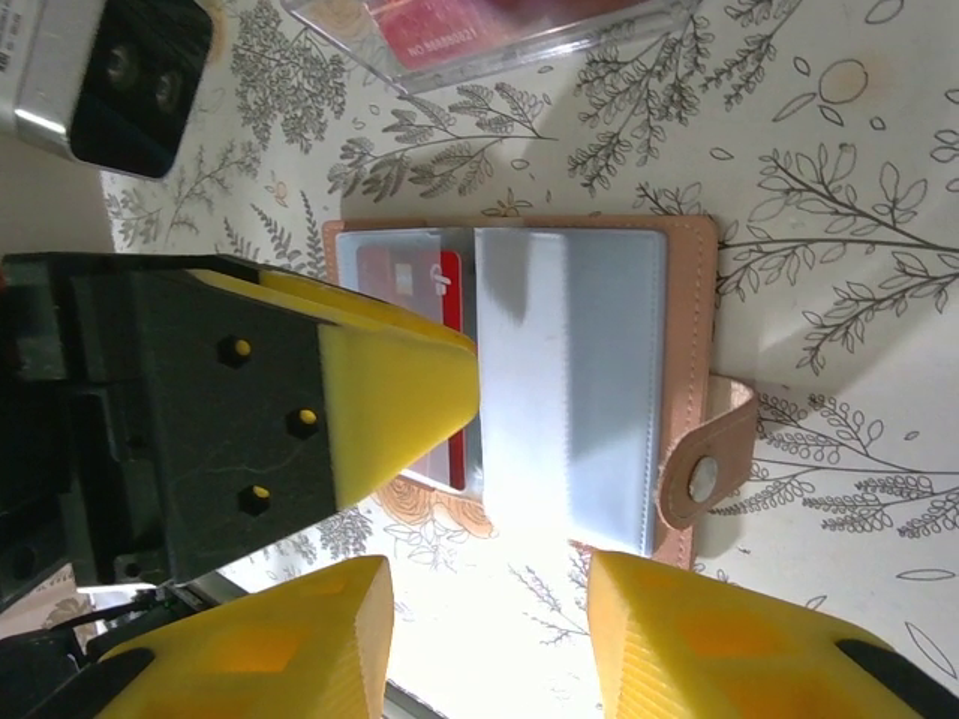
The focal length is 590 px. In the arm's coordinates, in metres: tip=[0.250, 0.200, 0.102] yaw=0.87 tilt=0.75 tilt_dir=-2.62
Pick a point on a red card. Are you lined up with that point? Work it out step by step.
Red card: pixel (424, 288)
Going straight down, the gripper lands at: (694, 442)
Error right in the image ~ -0.094 m
Error up in the image ~ 0.037 m
Image right, in the arm's axes = (cos(yaw), sin(yaw)) = (cos(0.87), sin(0.87)) = (0.645, 0.764)
Image up, in the arm's axes = (-sin(yaw), cos(yaw)) = (-0.764, 0.645)
Move = error right * image right + error up * image up = -0.094 * (0.645, 0.764) + 0.037 * (-0.764, 0.645) = (-0.089, -0.048) m
Goal = tip + move = (0.250, 0.200) + (-0.089, -0.048) = (0.161, 0.152) m
Length of the move = sqrt((-0.089)**2 + (-0.048)**2) = 0.101 m
Lined up (within 0.02 m)? 0.101 >= 0.02, so no
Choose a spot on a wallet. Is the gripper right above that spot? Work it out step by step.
Wallet: pixel (570, 375)
Going straight down, the gripper lands at: (694, 442)
Error right in the image ~ -0.036 m
Error up in the image ~ 0.014 m
Image right, in the arm's axes = (cos(yaw), sin(yaw)) = (cos(0.87), sin(0.87)) = (0.645, 0.764)
Image up, in the arm's axes = (-sin(yaw), cos(yaw)) = (-0.764, 0.645)
Move = error right * image right + error up * image up = -0.036 * (0.645, 0.764) + 0.014 * (-0.764, 0.645) = (-0.034, -0.018) m
Goal = tip + move = (0.250, 0.200) + (-0.034, -0.018) = (0.216, 0.182) m
Length of the move = sqrt((-0.034)**2 + (-0.018)**2) = 0.038 m
Lined up (within 0.02 m)? 0.038 >= 0.02, so no
